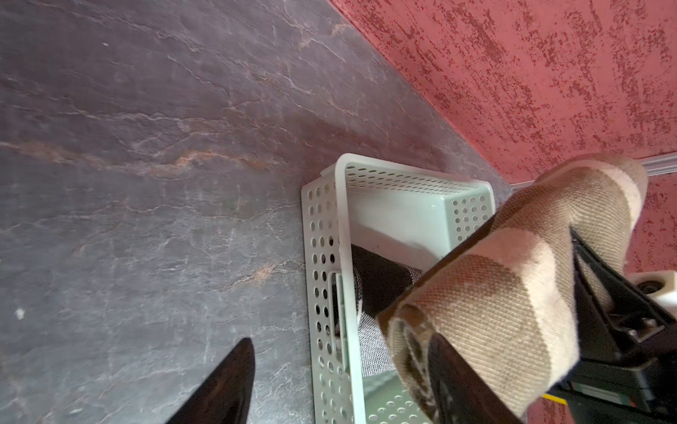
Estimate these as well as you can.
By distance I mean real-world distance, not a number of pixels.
Q: distance between point (139, 229) and point (226, 163)? About 81 mm
i need the depth for point (227, 385) About 74 mm
closer to camera: point (439, 122) or point (148, 334)? Point (148, 334)
So how far away from us is point (577, 382) in this picture? About 165 mm
dist point (227, 385) to point (340, 332)? About 141 mm
How far away does point (139, 229) sit from the point where this was shot? About 185 mm
